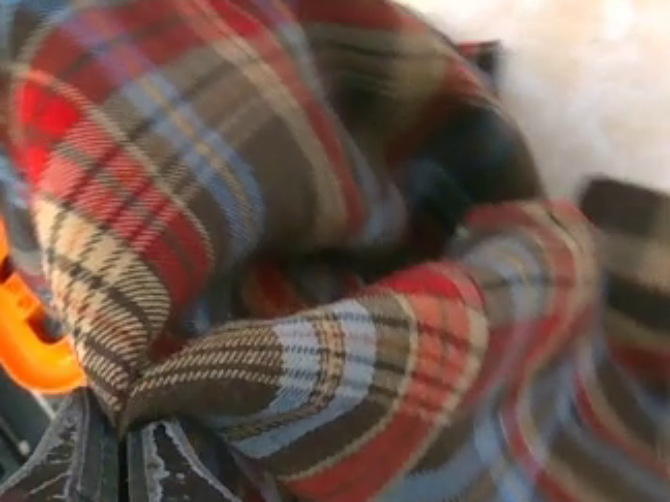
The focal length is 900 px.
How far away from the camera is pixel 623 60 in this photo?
0.535m

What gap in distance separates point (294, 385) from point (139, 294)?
29 mm

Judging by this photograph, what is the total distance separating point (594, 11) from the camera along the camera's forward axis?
545 mm

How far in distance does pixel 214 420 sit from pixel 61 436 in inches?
1.17

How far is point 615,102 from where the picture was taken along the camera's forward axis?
0.531 metres

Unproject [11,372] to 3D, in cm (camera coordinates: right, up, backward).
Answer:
(-21.9, -8.3, -57.8)

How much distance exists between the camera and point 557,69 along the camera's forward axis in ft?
1.785

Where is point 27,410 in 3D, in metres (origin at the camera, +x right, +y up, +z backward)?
(-0.216, -0.113, -0.603)

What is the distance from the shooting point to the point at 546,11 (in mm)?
553

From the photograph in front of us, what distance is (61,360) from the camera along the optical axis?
1.869 feet

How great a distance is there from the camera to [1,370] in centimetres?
61.5

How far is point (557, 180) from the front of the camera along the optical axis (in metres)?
0.531

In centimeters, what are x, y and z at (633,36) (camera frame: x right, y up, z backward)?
(15.8, 11.7, -53.6)

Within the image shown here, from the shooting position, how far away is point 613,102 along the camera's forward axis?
0.532 meters
